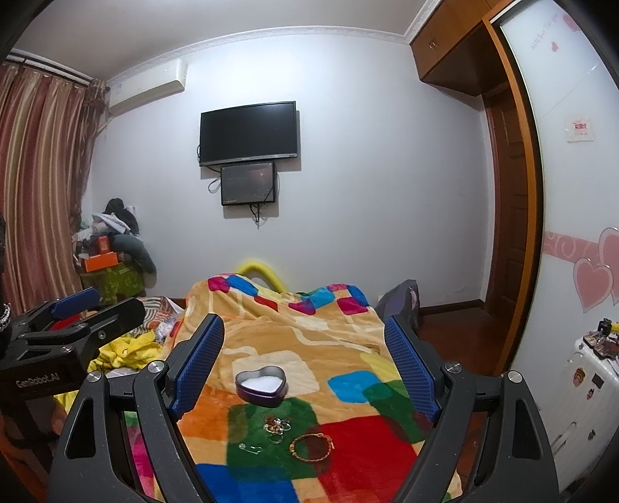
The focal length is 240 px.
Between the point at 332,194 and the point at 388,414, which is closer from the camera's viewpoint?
the point at 388,414

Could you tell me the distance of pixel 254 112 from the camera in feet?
4.83

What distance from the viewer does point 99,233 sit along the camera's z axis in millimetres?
1343

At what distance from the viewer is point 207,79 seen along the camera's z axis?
1.46 metres

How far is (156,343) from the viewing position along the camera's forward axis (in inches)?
26.76

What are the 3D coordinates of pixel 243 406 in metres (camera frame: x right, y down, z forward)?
(-0.105, 0.273, 0.365)

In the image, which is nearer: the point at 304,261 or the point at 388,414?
the point at 388,414

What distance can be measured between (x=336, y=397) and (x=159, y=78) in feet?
7.72

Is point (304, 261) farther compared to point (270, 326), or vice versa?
point (304, 261)

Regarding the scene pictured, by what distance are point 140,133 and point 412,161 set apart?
2299mm

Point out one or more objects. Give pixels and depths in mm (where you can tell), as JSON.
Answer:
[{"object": "white cabinet", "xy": [580, 387]}, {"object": "silver earring", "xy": [250, 448], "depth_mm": 262}, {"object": "television", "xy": [248, 132], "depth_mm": 1502}, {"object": "gold bracelet", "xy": [311, 446]}, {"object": "blanket-covered bed", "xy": [294, 332], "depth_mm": 623}]

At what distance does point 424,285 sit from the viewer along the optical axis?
5.880ft

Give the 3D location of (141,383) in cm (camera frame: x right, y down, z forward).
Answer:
(-6.3, 5.0, 6.8)

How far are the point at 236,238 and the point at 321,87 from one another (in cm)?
133.5

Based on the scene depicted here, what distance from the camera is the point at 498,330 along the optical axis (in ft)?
4.58

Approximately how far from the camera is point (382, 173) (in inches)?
63.63

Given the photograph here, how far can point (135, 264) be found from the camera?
163.0cm

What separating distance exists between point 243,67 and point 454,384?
2.15 m
